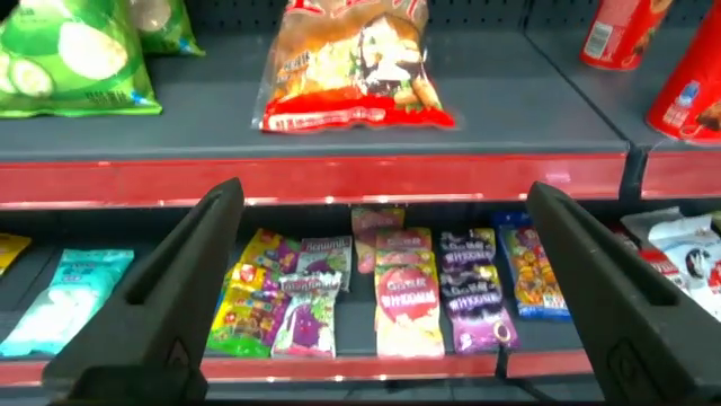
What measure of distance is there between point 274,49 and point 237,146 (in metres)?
0.11

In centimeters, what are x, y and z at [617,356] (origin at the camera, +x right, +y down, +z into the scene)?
(5.7, 3.2, 8.2)

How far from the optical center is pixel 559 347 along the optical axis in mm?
615

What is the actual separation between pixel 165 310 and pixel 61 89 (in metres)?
0.38

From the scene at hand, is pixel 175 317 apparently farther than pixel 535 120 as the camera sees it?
No

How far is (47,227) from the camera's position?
738 millimetres

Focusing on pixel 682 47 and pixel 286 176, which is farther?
pixel 682 47

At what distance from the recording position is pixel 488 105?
371 mm

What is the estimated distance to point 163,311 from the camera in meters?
0.07

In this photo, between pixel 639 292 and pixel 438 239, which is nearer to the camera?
pixel 639 292

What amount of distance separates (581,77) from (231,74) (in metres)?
0.40

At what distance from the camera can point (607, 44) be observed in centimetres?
41.8

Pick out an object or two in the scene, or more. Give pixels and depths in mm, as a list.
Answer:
- potato-slice bag (350, 68): 323 mm

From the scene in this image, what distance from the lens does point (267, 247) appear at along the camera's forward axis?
722 mm

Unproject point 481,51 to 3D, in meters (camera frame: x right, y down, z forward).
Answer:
(0.156, -0.203, 0.470)

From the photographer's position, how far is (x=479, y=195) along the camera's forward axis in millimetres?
324

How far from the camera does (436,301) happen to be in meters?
0.64

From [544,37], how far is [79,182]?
570mm
